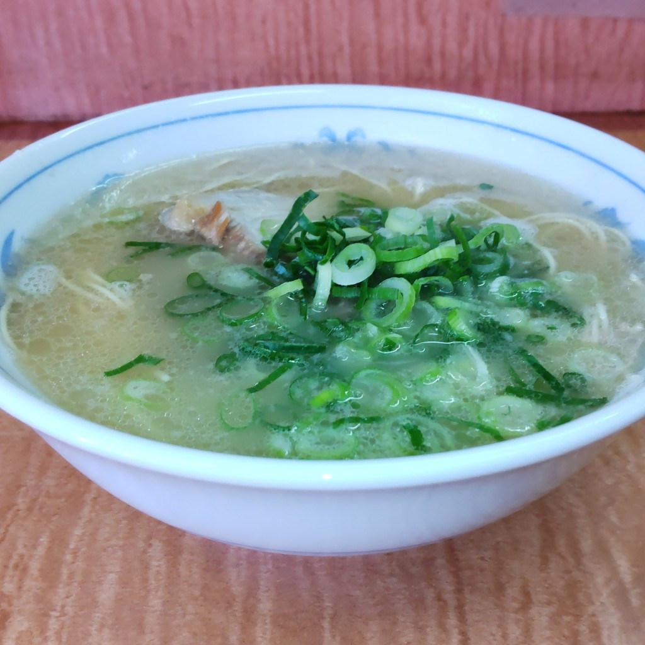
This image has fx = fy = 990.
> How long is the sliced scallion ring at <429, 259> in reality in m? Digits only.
0.022
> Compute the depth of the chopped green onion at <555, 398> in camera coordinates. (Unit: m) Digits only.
0.276
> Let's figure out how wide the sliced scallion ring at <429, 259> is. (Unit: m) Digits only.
0.004
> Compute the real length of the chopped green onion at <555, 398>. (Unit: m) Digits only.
0.028
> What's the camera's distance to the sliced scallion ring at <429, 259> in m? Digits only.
0.309
